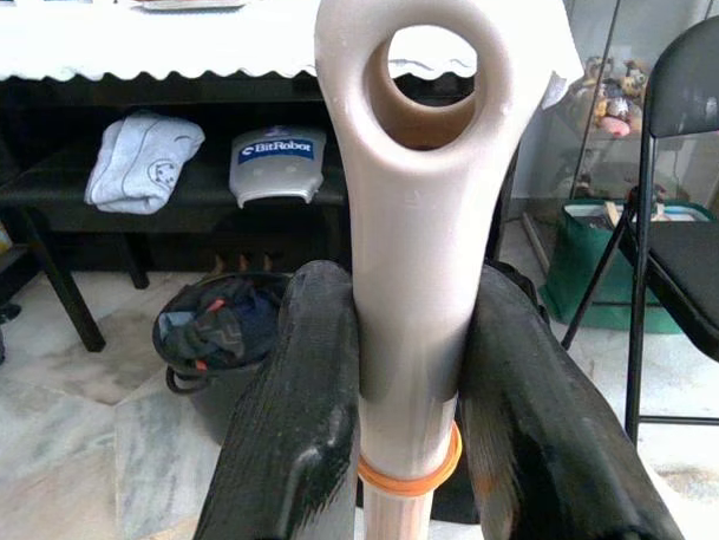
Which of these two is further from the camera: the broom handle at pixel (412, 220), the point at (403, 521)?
The point at (403, 521) is more distant.
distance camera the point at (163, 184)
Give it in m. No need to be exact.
Depth: 0.85 metres.
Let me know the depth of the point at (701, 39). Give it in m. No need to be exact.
Its depth is about 0.71 metres.
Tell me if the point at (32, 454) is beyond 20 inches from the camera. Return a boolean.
true
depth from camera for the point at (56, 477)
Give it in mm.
I'd say 917 millimetres.
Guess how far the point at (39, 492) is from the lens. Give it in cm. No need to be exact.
The depth is 90 centimetres.
